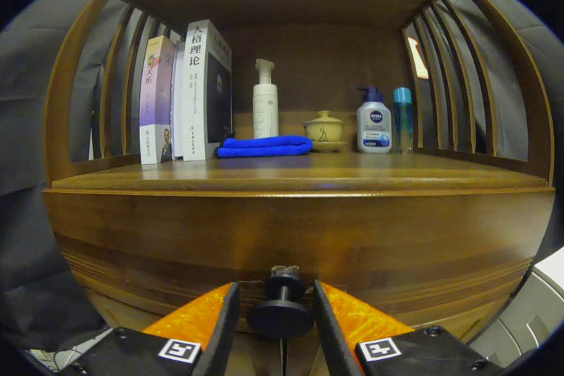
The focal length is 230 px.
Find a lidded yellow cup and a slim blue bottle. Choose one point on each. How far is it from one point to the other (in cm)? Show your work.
Lidded yellow cup: at (324, 130), depth ≈ 37.4 cm
Slim blue bottle: at (403, 118), depth ≈ 35.7 cm
Gap across the image ≈ 15.4 cm
Depth gap = 37.4 - 35.7 = 1.7 cm
Straight-line distance = √(gap across the image² + depth gap²) = √(15.4² + 1.7²) = 15.5 cm
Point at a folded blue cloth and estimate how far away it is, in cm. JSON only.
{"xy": [264, 146], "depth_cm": 32.6}
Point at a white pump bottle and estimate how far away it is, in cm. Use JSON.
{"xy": [265, 104], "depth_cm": 36.3}
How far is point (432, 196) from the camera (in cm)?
12.1
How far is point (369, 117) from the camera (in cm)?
36.1
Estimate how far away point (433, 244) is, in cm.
12.7
